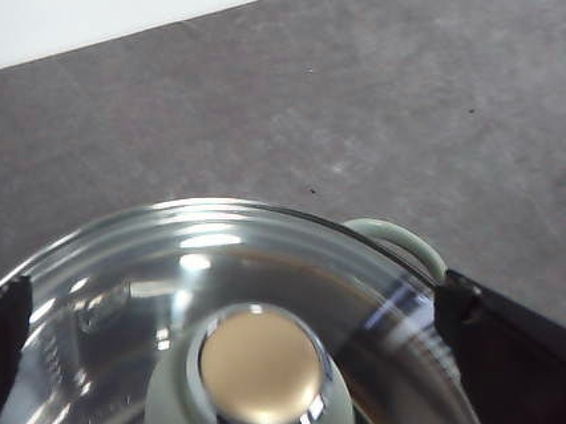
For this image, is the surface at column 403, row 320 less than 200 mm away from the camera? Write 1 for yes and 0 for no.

0

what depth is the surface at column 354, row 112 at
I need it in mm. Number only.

610

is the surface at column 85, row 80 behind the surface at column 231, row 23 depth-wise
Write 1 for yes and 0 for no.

0

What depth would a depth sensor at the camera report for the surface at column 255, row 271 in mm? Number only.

316

